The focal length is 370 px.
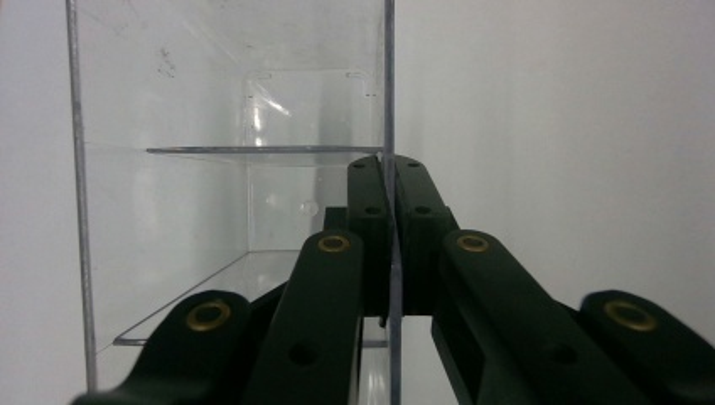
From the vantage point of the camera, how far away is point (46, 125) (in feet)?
0.816

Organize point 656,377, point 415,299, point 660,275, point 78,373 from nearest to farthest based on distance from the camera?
point 656,377 < point 415,299 < point 660,275 < point 78,373

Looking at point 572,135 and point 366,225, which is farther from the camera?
point 572,135

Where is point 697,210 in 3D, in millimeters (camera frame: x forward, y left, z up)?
(186, -173, -4)

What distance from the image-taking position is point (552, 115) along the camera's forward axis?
0.656 feet

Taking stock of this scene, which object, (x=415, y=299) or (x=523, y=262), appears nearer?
(x=415, y=299)

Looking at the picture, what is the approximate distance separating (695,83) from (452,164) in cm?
12.9

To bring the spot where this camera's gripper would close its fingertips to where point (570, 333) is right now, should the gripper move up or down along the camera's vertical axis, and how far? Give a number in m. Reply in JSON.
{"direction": "down", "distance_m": 0.016}

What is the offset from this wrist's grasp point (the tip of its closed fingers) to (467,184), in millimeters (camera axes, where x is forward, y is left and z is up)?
(94, -52, 12)

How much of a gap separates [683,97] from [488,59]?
0.330 feet

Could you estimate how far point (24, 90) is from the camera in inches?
9.94

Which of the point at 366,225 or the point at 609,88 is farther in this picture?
the point at 609,88

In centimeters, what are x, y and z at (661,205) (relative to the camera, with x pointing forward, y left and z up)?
(18.8, -15.8, -0.1)

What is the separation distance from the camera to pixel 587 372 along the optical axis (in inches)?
1.79

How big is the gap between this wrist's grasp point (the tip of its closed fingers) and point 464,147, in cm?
11.3

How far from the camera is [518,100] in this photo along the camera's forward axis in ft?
0.667

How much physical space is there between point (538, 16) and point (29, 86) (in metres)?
0.334

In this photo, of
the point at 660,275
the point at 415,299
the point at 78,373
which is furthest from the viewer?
the point at 78,373

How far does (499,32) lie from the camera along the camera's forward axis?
0.207 meters

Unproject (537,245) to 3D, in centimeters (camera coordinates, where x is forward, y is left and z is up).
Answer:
(19.7, -9.7, -2.3)

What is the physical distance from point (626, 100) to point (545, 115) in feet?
0.136

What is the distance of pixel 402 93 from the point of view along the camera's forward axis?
0.214m

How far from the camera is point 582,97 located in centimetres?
19.8

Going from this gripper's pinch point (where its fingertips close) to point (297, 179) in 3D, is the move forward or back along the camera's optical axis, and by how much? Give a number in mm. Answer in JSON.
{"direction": "forward", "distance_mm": 83}

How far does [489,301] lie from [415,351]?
0.537 feet

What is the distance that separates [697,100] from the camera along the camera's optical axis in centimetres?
18.8

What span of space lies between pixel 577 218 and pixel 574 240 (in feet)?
0.039
